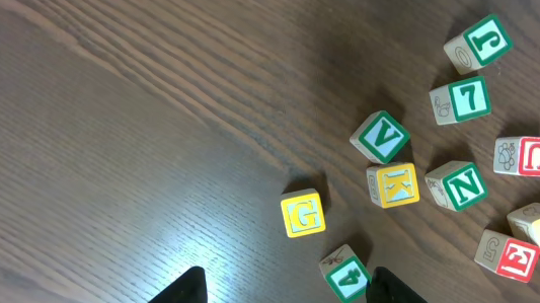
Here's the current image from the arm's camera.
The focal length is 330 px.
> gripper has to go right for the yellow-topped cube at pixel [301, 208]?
Yes
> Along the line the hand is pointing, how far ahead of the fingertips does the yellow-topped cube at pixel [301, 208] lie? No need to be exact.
6 inches
